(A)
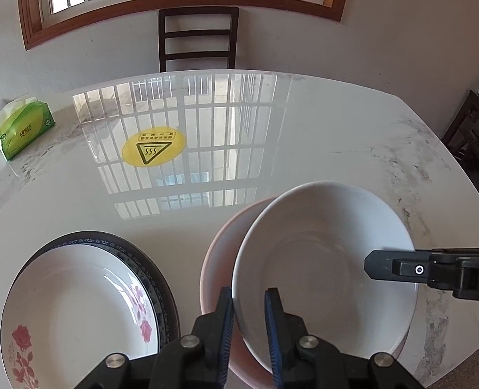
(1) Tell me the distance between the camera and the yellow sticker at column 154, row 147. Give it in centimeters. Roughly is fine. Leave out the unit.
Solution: 35
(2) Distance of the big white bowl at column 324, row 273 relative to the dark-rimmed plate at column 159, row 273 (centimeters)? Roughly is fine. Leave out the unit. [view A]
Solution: 14
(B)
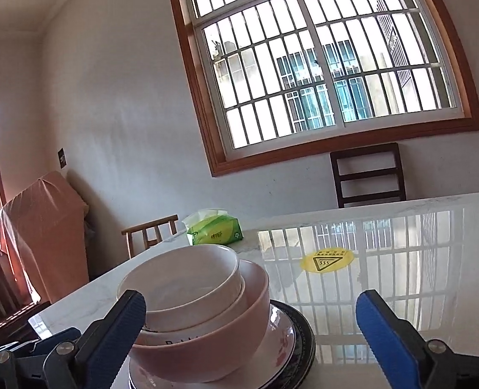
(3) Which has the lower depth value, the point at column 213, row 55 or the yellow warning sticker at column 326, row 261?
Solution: yellow warning sticker at column 326, row 261
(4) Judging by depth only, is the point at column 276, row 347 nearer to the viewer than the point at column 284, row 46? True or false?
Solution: true
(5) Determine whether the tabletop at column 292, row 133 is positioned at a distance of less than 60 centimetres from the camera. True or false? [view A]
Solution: true
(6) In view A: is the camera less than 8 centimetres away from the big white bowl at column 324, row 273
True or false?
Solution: false
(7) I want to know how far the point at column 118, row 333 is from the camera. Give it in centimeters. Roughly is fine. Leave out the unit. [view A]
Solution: 17
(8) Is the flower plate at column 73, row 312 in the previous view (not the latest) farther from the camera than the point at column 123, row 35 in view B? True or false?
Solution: false
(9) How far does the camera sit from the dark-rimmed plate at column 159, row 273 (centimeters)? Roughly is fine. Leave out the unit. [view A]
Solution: 20
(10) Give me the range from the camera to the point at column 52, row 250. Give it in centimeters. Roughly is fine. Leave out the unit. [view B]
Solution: 175
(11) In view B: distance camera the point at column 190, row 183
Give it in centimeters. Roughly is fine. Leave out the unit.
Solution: 165
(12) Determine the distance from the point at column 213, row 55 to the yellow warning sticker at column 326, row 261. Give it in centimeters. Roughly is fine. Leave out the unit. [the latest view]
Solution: 162
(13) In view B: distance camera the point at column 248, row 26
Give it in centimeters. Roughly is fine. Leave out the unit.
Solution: 146
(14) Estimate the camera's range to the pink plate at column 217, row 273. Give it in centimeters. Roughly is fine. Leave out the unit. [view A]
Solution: 15
